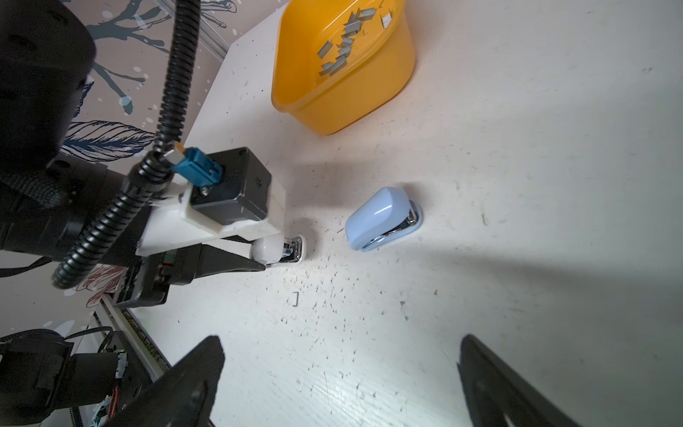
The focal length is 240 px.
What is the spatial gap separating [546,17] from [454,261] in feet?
0.654

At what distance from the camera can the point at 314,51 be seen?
15.10 inches

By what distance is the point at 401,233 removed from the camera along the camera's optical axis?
19.4 cm

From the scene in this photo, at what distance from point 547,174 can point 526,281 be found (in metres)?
0.067

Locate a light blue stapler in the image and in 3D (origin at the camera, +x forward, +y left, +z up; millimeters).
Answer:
(382,218), at (173, -30, -6)

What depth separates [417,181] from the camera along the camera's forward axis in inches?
8.12

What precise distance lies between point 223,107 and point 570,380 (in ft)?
2.203

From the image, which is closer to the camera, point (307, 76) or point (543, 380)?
point (543, 380)

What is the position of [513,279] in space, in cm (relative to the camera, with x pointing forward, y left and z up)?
(14.6, -10.5, -4.0)

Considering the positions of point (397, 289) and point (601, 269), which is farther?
point (397, 289)

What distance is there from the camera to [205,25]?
710mm

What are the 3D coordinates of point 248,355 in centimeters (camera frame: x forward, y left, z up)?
(24.9, 9.6, -14.1)

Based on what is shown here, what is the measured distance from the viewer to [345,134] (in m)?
0.281

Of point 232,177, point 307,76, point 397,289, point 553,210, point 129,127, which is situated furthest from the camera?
point 129,127

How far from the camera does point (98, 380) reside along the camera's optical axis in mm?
347

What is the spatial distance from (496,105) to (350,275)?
0.175 m

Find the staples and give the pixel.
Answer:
(342, 48)

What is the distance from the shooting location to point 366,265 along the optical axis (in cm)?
20.6

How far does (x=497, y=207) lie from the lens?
0.164 m
